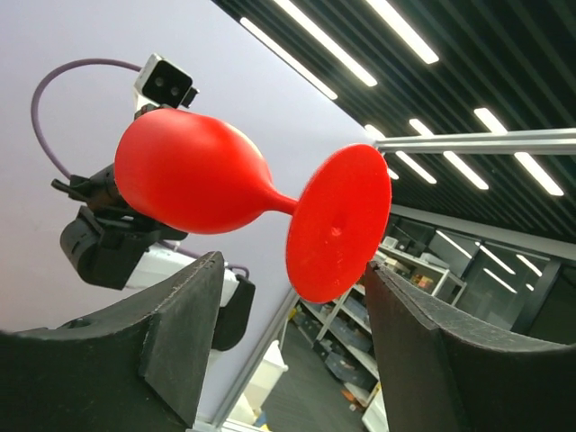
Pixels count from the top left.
When point <327, 43> and point <542, 52> are compared by camera distance, the farther is point <327, 43>.
Depth comparison of point <519, 82> and point <229, 382>: the farther is point <519, 82>.
Comparing point <447, 130> and point <374, 405>, the smaller distance from the camera belongs to point <447, 130>.
Point <447, 130> and point <542, 52> are 1.28m apart.
